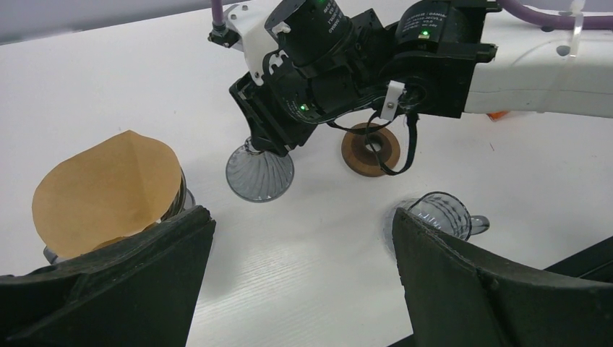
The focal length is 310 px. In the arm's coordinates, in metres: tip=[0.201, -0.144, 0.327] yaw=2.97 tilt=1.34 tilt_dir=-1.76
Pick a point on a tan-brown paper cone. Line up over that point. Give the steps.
Tan-brown paper cone: at (105, 194)
Spot straight below the gripper: (288, 287)
Gap right in the picture ≈ -0.169 m
Gap up in the picture ≈ 0.053 m
Picture right, in the arm's axes = (cos(yaw), sin(yaw)) = (cos(2.97), sin(2.97)) = (-0.985, 0.171)
Picture up, in the arm's axes = (-sin(yaw), cos(yaw)) = (-0.171, -0.985)
Move = gap right × picture right + gap up × picture up = -0.169 × (-0.985, 0.171) + 0.053 × (-0.171, -0.985) = (0.157, -0.081) m
Target = tip + move = (0.201, -0.144) + (0.157, -0.081) = (0.358, -0.225) m
Length of the move = √(0.157² + (-0.081)²) = 0.177 m
Lined up before the move (within 0.02 m)? 0.177 ≥ 0.02, so no
